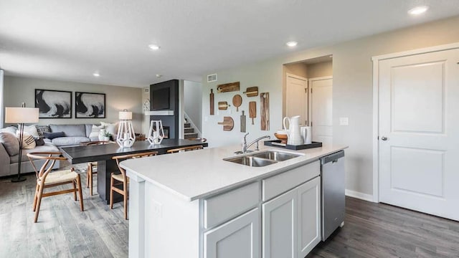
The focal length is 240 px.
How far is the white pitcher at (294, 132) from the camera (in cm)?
231.8
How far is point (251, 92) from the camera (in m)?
4.73
